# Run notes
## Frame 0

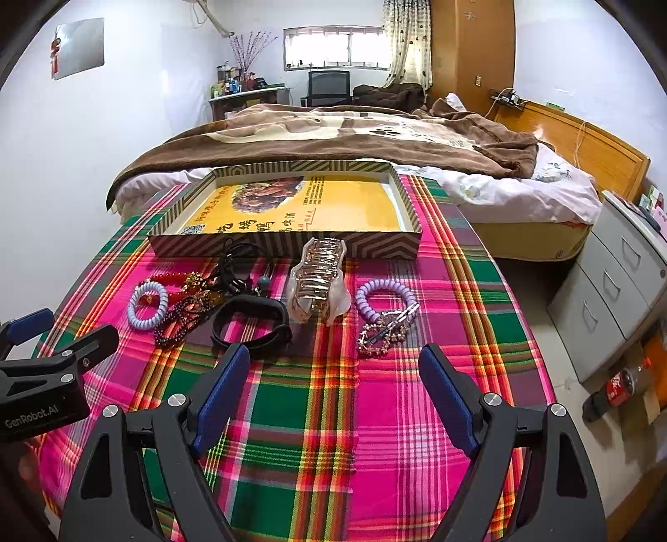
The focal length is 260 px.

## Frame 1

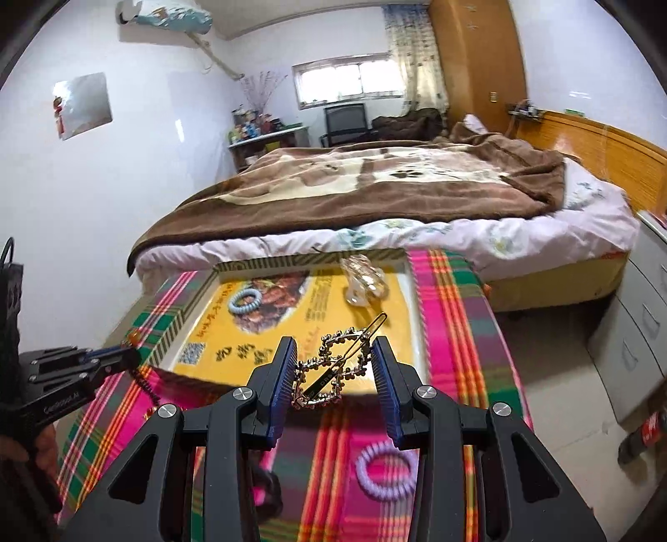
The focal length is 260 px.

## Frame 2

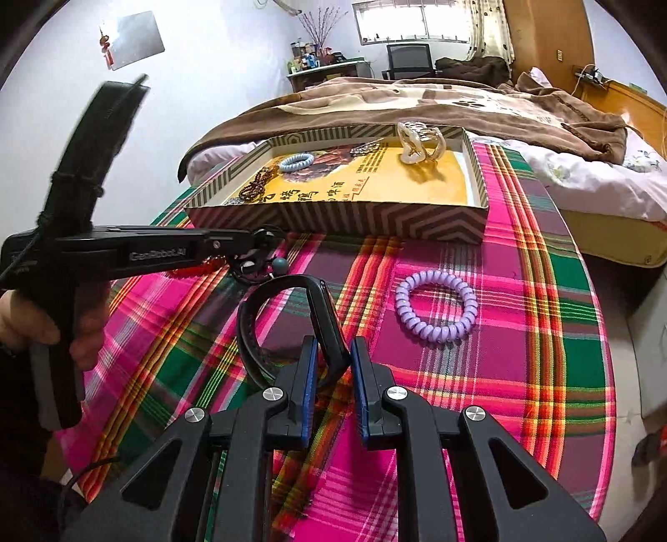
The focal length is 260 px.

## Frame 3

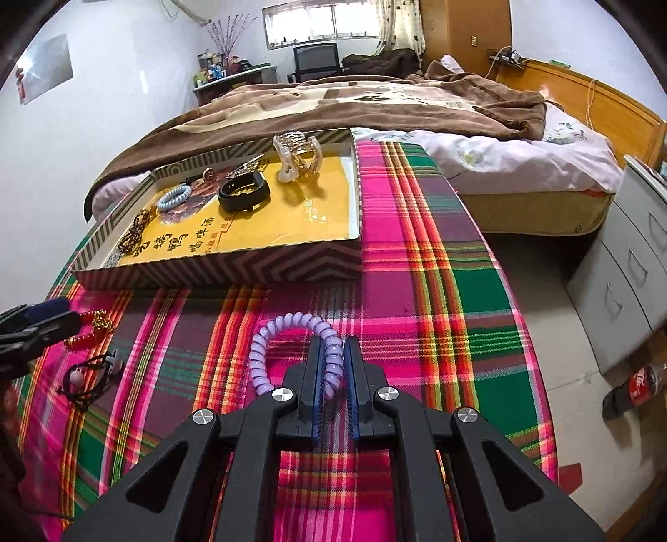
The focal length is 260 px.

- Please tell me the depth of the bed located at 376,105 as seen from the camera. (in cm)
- 71.5 centimetres.
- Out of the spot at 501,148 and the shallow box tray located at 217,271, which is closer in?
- The shallow box tray located at 217,271.
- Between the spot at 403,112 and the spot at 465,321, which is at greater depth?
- The spot at 403,112.
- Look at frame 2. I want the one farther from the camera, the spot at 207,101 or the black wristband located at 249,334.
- The spot at 207,101.
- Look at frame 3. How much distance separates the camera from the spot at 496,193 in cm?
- 49.4 centimetres.
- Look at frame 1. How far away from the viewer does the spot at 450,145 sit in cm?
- 144.7 centimetres.
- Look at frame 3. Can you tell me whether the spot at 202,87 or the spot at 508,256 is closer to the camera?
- The spot at 508,256.
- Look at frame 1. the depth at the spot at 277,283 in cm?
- 40.0 centimetres.
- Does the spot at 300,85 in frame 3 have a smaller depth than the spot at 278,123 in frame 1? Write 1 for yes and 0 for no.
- 1
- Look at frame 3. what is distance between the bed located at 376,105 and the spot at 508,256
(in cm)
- 72.5 centimetres.
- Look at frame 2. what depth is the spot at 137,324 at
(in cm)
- 20.1 centimetres.
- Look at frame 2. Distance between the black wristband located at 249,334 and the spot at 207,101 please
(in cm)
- 189.8 centimetres.
